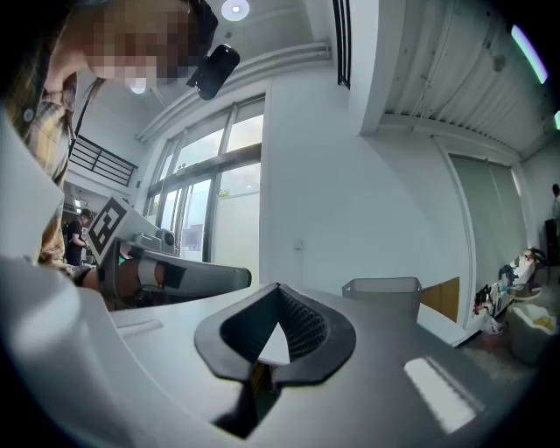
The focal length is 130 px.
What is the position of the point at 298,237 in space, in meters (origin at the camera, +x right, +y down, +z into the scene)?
(0.151, 0.151, 1.157)

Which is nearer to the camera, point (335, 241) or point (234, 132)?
point (335, 241)

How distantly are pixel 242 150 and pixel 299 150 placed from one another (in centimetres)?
101.9

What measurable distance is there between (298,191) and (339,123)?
1026 mm

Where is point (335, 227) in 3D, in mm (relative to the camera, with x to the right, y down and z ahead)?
(464, 64, 1092)

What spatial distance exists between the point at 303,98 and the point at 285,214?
184.6 centimetres

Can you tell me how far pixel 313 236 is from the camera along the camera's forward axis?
112.6 cm

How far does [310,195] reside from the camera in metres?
1.215

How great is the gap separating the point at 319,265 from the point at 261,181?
1013 mm

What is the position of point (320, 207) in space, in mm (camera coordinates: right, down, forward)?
(352, -116, 1164)

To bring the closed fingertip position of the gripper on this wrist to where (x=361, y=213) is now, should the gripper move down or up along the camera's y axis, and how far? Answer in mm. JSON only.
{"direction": "up", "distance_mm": 111}

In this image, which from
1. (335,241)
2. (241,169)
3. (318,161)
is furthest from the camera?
(241,169)

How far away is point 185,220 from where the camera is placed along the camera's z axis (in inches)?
80.72

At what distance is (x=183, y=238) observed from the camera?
1967 millimetres

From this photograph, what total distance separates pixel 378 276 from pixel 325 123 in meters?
1.730

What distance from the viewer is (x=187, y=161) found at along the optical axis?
8.195 ft

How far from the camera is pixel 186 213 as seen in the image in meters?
2.087

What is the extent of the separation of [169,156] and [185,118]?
45.20 inches

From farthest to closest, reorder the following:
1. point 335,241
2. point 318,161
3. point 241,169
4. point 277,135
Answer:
1. point 241,169
2. point 277,135
3. point 318,161
4. point 335,241

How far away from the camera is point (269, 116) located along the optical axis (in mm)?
1628

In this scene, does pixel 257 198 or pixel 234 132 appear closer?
pixel 257 198

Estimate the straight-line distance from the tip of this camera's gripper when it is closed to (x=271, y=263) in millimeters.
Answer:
1116

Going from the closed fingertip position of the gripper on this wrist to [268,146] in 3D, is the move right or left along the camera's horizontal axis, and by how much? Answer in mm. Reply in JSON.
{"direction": "left", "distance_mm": 159}

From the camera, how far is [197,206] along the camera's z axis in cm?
204.4

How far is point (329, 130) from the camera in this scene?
131.9 cm

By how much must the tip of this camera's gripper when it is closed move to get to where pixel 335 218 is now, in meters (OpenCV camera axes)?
(0.478, -0.073, 1.003)

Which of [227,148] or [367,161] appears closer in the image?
[367,161]
